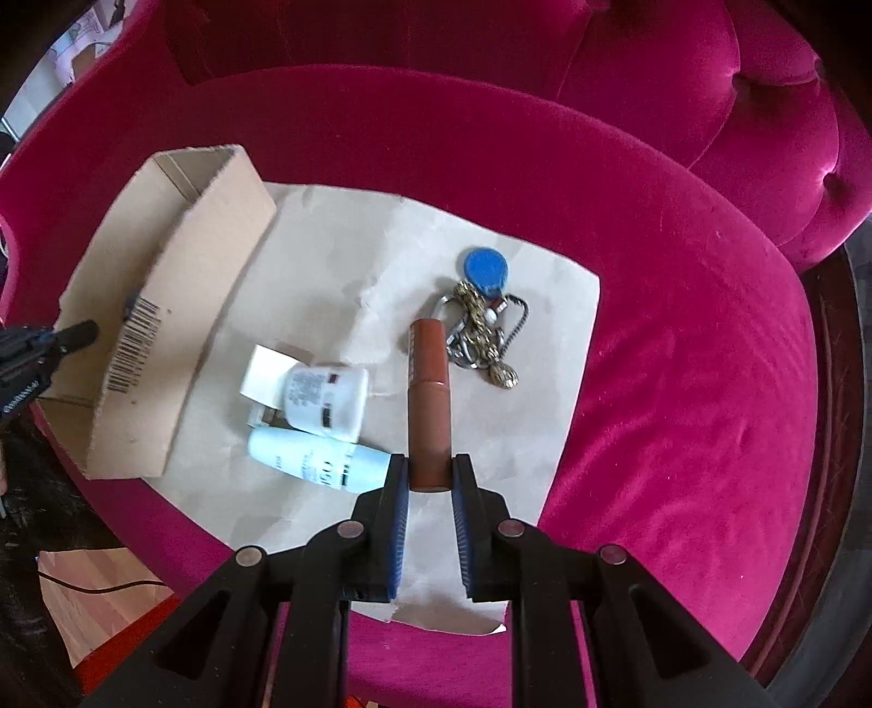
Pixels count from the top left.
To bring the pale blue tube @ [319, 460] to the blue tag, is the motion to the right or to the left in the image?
Right
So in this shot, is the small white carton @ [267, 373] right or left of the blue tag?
Left
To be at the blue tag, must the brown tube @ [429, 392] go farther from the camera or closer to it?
Farther
